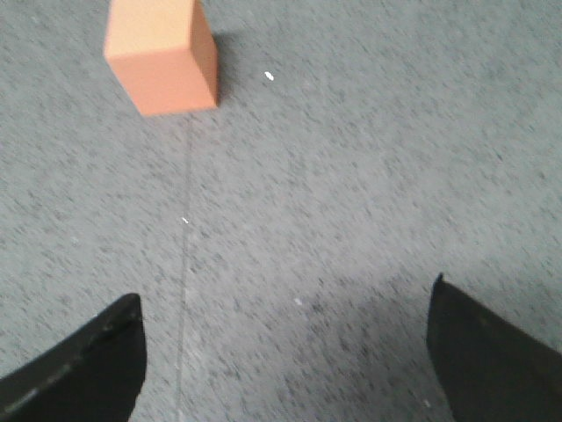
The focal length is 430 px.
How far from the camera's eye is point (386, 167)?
0.971 feet

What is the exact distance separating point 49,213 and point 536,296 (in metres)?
0.320

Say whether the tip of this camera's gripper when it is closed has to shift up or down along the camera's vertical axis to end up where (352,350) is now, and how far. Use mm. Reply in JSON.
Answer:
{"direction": "down", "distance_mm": 53}

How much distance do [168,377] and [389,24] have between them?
1.007ft

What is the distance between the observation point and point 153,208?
303mm

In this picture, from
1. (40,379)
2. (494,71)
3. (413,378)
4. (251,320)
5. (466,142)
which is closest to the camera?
(40,379)

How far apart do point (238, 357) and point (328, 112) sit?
18.1cm

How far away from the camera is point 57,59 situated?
1.248 feet

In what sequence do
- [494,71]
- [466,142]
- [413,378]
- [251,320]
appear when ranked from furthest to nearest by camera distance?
[494,71] > [466,142] > [251,320] > [413,378]

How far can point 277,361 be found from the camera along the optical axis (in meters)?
0.250

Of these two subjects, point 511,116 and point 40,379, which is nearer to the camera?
point 40,379

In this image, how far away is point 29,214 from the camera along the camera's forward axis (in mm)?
313

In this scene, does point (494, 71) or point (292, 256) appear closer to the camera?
point (292, 256)

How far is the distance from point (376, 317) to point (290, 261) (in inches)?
2.42

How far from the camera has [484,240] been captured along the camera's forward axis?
0.266 metres

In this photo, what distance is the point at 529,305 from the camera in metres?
0.247

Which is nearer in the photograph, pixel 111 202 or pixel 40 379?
pixel 40 379

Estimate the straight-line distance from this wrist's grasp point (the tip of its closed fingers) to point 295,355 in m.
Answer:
0.145

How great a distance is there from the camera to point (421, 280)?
0.260 m

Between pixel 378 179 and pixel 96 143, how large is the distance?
0.214 metres

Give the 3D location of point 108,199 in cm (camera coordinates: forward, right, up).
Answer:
(31.1, -12.1, 0.1)

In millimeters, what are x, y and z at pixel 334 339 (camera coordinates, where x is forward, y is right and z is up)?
(251, 32, -80)

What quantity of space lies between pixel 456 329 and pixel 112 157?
28.8 centimetres

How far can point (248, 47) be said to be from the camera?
1.184 ft

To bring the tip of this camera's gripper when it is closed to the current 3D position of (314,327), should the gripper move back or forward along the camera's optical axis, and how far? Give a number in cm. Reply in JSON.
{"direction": "forward", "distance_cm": 13.9}

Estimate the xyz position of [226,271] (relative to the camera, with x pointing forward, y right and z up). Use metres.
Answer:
(0.276, -0.033, -0.045)

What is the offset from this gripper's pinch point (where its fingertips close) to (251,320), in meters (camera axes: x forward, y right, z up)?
(0.145, -0.019, -0.040)
